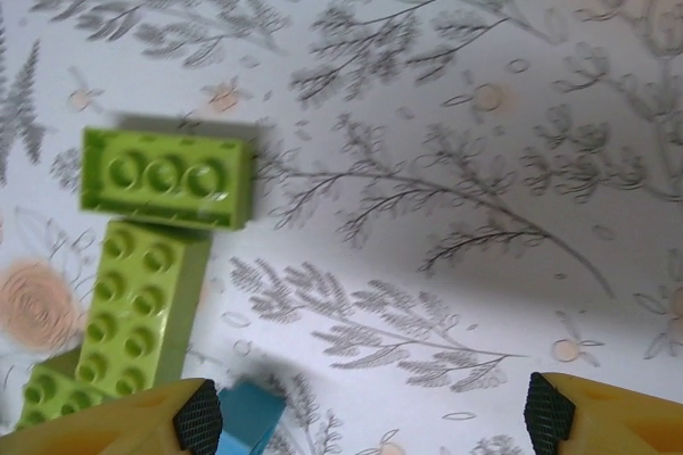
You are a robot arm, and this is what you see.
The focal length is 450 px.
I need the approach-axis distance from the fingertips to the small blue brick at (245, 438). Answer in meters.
0.031 meters from the fingertips.
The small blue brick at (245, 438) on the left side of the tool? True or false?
true
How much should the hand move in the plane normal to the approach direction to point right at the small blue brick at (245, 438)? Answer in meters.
Shift 0.041 meters to the left and 0.051 meters down.
